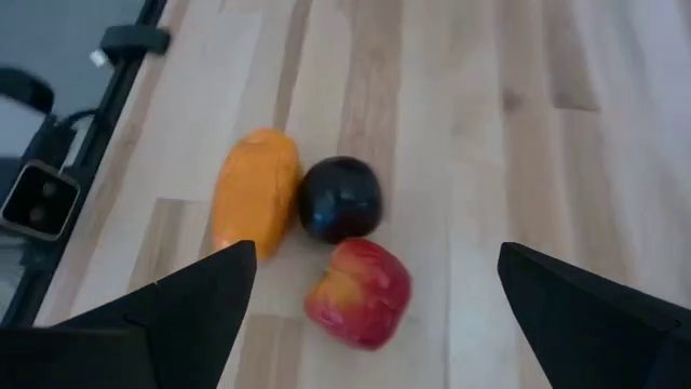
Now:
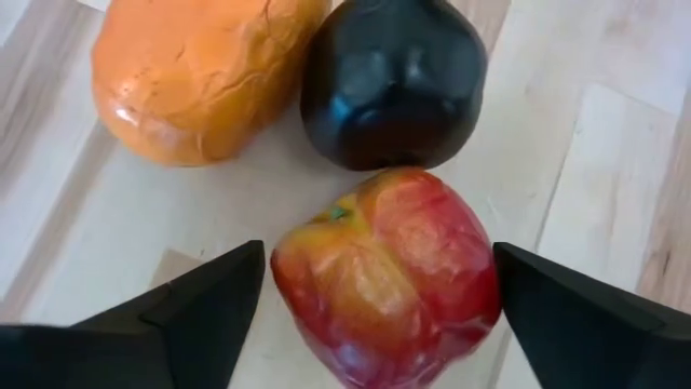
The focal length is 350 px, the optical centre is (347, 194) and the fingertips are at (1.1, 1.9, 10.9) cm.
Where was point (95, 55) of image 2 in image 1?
[210, 224]
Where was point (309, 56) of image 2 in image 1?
[299, 199]
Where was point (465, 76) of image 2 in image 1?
[369, 189]
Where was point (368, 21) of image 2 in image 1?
[320, 178]
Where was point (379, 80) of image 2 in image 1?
[331, 201]
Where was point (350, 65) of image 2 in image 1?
[317, 198]
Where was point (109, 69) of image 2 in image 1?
[220, 227]
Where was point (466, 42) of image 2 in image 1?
[365, 175]
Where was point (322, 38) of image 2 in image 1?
[302, 189]
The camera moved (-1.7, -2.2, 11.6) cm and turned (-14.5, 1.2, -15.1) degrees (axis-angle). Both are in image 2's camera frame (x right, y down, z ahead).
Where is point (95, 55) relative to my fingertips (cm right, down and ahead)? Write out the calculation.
Same point in image 1: (210, 224)
Lens distortion: small
Corrected for the turn = (210, 224) rotated by (14.5, -1.2, 15.1) degrees = (207, 96)
Disparity in x = 207 − 95 = 112 px
Pixels from centre = 207 − 347 = -140 px
Depth = (focal length × move right − pixels from centre × move ahead) / disparity = (350 × (-1.7) − (-140) × 11.6) / 112 = (-595 − (-1624)) / 112 = 1029 / 112 = 9.2 cm
Right of the camera = (x − centre x) × depth / focal length = (95 − 347) × 9.2 / 350 = -6.6 cm
Down from the camera = (y − centre y) × depth / focal length = (55 − 194) × 9.2 / 350 = -3.7 cm
Offset = (right, down, depth) − fingertips = (-6.6, -3.7, 9.2) − (1.1, 1.9, 10.9) = (-7.7, -5.6, -1.7) cm
If I closed now, would that point be between the fingertips? no
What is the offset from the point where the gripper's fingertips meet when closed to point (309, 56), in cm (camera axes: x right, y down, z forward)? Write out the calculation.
Same point in image 1: (299, 199)
Lens distortion: small
Corrected for the turn = (299, 199) rotated by (14.5, -1.2, 15.1) degrees = (302, 95)
Disparity in y = 95 − 56 = 39 px
Pixels from centre = 95 − 194 = -99 px
Depth = (focal length × move down − pixels from centre × move ahead) / disparity = (350 × (-2.2) − (-99) × 11.6) / 39 = (-770 − (-1148.4)) / 39 = 378.4 / 39 = 9.7 cm
Right of the camera = (x − centre x) × depth / focal length = (309 − 347) × 9.7 / 350 = -1.1 cm
Down from the camera = (y − centre y) × depth / focal length = (56 − 194) × 9.7 / 350 = -3.8 cm
Offset = (right, down, depth) − fingertips = (-1.1, -3.8, 9.7) − (1.1, 1.9, 10.9) = (-2.2, -5.7, -1.2) cm
If I closed now, would that point be between the fingertips? no
